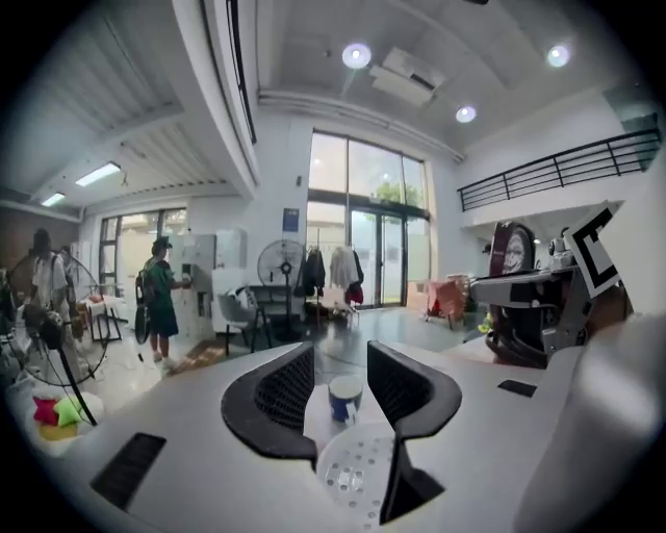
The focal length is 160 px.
At which pixel can you see the cup, and how far away, in centimetres?
(344, 399), 25 cm
How distant is the spot at (424, 185) from the spot at (477, 233)?
254 cm.
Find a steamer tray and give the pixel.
I can't tell, because I don't see any steamer tray.
